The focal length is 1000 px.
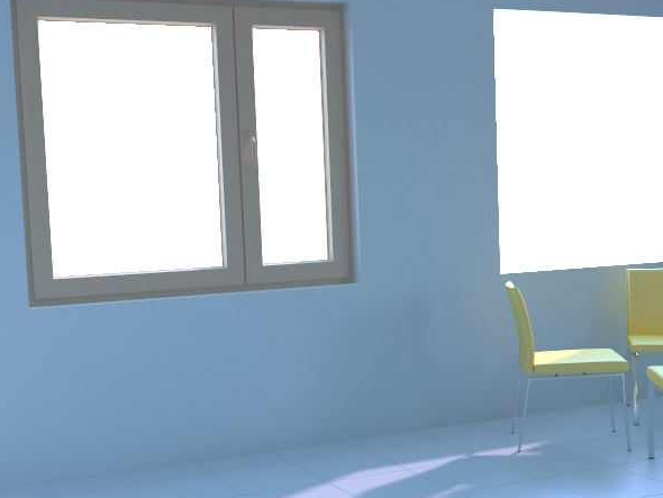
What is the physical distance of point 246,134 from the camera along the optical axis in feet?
14.3

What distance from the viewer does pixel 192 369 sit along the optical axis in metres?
4.21

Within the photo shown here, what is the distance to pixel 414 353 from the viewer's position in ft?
15.3

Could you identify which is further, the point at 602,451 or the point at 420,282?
the point at 420,282

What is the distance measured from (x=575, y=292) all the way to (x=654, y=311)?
39 centimetres

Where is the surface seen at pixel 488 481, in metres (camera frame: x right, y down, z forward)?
(0.60, 0.89, 3.78)

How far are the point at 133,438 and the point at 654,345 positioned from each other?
239 cm

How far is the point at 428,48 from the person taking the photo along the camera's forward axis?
4670 mm

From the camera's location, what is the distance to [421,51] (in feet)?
15.3

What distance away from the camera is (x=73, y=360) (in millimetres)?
3989

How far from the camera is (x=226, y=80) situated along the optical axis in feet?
14.1

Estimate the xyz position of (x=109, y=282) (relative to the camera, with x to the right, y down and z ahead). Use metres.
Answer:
(-0.92, 0.14, 4.10)

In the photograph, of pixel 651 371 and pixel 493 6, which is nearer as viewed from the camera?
pixel 651 371

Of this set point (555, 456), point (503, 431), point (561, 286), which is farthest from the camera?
point (561, 286)

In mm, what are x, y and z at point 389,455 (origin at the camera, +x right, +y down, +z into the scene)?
(247, 883, 4230)

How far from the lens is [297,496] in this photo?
3.67 m

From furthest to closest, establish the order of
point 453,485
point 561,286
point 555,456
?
point 561,286
point 555,456
point 453,485

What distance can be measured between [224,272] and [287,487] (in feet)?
3.32

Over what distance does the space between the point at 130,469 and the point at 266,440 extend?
2.01ft

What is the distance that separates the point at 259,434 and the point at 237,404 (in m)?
0.17

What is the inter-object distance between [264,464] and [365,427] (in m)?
0.61

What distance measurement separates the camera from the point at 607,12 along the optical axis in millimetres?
5103

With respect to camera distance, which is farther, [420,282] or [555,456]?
[420,282]
